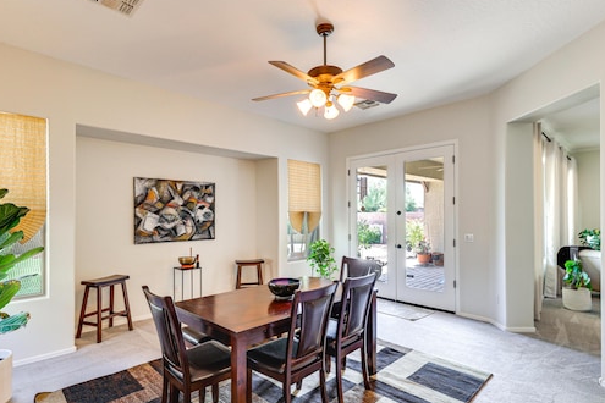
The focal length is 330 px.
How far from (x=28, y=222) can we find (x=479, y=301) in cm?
528

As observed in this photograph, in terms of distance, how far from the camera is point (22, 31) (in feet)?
8.62

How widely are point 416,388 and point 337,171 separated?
13.0ft

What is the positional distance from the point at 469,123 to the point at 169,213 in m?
4.29

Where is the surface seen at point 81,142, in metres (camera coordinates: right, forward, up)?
(-2.65, 3.73, 0.70)

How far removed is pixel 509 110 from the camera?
4050mm

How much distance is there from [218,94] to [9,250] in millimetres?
2778

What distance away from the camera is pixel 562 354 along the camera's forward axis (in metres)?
3.37

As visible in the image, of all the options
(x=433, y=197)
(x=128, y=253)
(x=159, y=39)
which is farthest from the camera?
(x=433, y=197)

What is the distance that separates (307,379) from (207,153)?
3358mm

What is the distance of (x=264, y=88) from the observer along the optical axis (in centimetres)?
397

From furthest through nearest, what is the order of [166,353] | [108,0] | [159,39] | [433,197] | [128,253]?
[433,197] → [128,253] → [159,39] → [108,0] → [166,353]

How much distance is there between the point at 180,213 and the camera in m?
4.59

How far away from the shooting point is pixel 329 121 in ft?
18.1

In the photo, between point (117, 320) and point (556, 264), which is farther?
point (556, 264)

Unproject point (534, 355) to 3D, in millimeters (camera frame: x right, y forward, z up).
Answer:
(2256, 3339, -1523)

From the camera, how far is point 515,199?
161 inches

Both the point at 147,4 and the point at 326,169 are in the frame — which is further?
the point at 326,169

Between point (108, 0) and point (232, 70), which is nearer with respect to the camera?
point (108, 0)

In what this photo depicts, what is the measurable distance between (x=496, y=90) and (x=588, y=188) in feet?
15.7

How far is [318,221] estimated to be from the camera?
595cm

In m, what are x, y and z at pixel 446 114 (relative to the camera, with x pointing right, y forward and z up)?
(2.00, 4.82, 1.22)

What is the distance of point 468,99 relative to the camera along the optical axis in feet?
15.1
